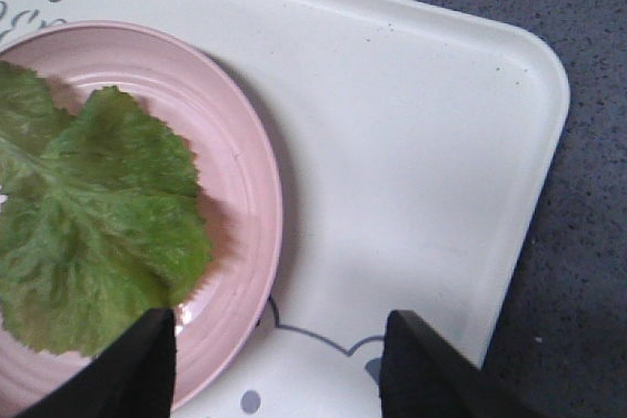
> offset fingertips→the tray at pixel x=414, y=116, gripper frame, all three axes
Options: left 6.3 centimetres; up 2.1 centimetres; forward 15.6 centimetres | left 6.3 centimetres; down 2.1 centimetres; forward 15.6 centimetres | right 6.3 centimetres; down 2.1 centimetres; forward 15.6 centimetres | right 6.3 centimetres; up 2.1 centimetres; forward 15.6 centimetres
right 6.3 centimetres; up 2.1 centimetres; forward 15.6 centimetres
